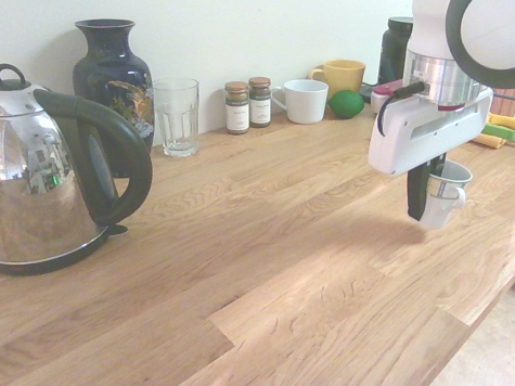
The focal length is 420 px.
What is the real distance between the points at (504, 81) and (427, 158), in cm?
18.9
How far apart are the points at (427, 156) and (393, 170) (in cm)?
7.5
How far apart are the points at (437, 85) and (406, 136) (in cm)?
6.4
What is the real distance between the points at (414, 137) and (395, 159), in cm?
3.6
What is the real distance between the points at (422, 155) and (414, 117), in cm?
6.0
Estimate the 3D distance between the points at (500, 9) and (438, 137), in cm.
21.0
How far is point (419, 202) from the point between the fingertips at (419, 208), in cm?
2.4
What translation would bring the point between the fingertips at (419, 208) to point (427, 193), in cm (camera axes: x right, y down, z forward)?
0.5, -2.3, -2.4
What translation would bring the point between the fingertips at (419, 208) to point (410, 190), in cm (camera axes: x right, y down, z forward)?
-1.6, -2.7, -1.8
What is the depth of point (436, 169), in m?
0.54
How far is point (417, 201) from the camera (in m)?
0.55
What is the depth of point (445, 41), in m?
0.43
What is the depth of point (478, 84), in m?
0.46
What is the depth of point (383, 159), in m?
0.46
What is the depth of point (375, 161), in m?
0.47
